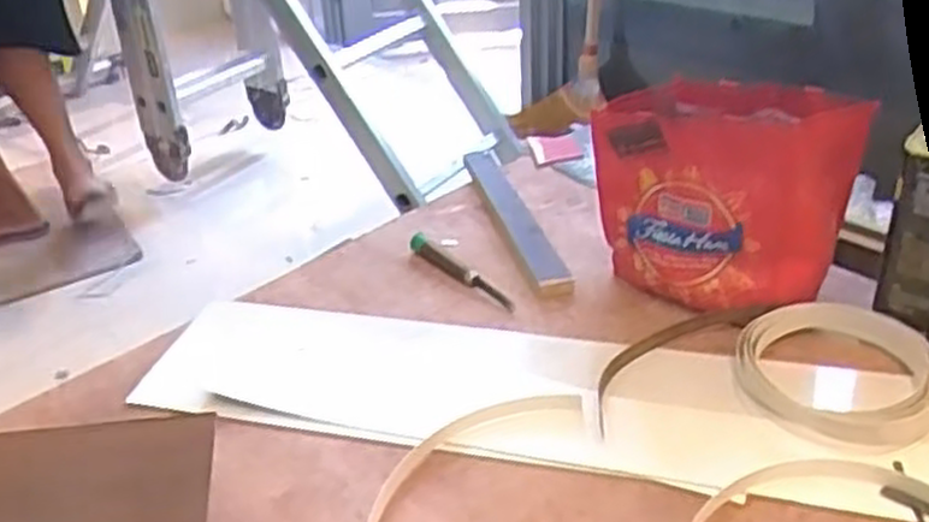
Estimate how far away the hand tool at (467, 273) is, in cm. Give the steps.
Edge pixels: (411, 238), (513, 311)
Physical size across the view: about 16.5 cm
Size in the image = sqrt((513 - 411)^2 + (311 - 238)^2) = 125 px
Focal length: about 930 px
Depth = focal length * physical size / size in the image = 930 * 16.5 / 125 = 122.8 cm
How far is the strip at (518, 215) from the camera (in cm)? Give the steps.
Edge pixels: (470, 153), (561, 295)
Physical size across the view: about 24.0 cm
Size in the image = sqrt((561 - 470)^2 + (295 - 153)^2) = 169 px
Depth = focal length * physical size / size in the image = 930 * 24.0 / 169 = 132.1 cm
